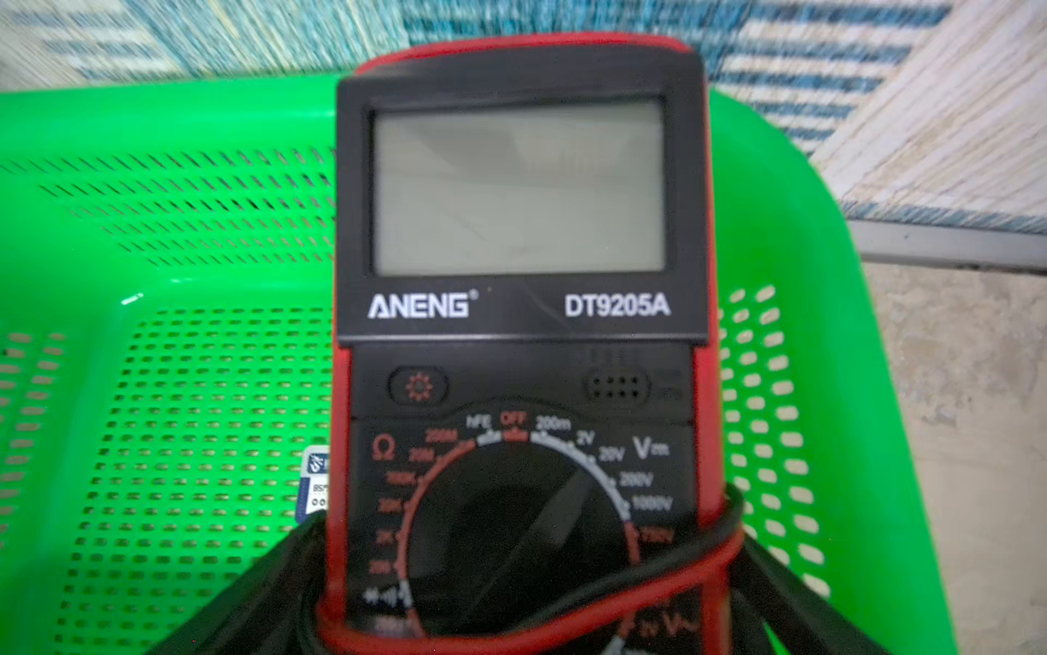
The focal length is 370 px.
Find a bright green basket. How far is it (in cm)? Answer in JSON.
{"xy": [169, 192], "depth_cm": 16.4}
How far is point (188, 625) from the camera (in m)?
0.062
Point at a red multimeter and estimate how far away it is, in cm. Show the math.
Position in the image: (529, 451)
Opposite edges: (335, 342), (717, 345)
Span in the image = sqrt((717 - 335)^2 + (345 - 342)^2) = 382 px
True span ≈ 8.5 cm
Distance from the camera = focal length * true span / span in the image = 370 * 8.5 / 382 = 8.2 cm
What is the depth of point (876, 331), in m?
0.106
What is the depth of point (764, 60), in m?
0.159
